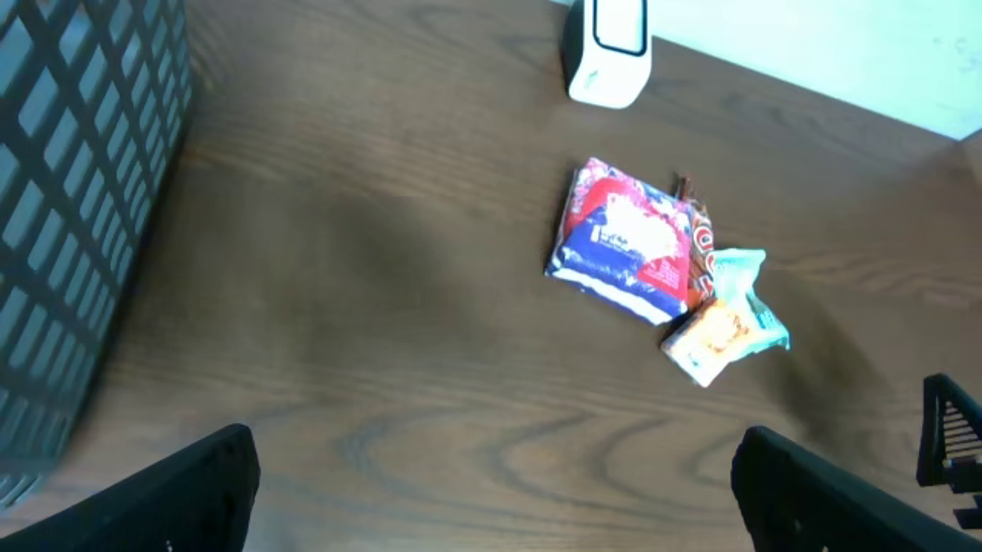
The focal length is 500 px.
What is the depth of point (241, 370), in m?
0.367
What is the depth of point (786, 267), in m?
0.605
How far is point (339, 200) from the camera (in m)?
0.443
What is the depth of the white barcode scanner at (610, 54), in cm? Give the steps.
Actual size ≈ 10.2 cm
Opposite edges: (562, 54), (651, 54)
Size in pixels = 651 − 562 = 89 px
Depth = focal length × actual size / size in pixels = 500 × 10.2 / 89 = 57.3 cm
